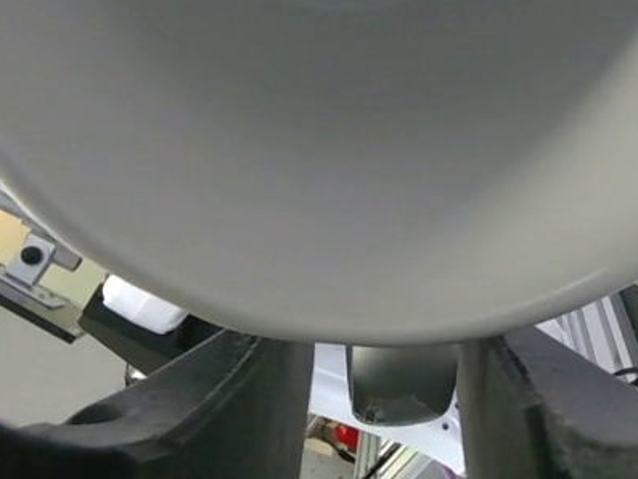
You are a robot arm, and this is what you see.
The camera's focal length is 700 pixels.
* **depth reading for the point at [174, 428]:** 68 millimetres
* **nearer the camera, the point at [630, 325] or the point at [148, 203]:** the point at [148, 203]
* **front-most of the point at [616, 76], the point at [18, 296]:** the point at [616, 76]
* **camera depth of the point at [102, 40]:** 117 millimetres
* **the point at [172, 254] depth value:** 105 millimetres
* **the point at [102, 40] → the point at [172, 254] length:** 40 millimetres
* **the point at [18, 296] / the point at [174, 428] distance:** 763 millimetres
